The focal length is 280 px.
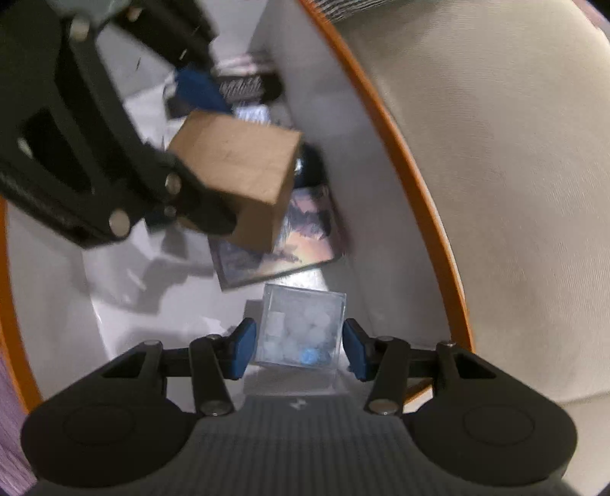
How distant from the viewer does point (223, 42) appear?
0.213 meters

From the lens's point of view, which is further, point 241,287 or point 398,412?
point 241,287

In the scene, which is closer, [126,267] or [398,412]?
[398,412]

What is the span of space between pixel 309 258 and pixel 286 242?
20 millimetres

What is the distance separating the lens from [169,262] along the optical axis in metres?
0.206

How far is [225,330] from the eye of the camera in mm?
207

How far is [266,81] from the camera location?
229mm

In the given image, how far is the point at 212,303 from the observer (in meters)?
0.208

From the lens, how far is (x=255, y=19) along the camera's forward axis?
0.650ft

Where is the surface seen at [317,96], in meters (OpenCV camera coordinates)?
(0.006, -0.119, 0.190)

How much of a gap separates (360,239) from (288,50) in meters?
0.173

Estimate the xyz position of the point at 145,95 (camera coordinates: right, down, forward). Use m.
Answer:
(-0.164, -0.160, 0.217)

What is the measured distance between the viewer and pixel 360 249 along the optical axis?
0.688ft

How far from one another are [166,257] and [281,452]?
0.655ft

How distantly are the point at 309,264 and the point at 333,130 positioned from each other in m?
0.099

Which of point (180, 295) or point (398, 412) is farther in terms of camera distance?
point (180, 295)

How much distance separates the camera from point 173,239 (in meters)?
0.209

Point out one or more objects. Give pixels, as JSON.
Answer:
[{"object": "clear plastic cube", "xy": [301, 330]}, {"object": "picture card", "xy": [282, 244]}]
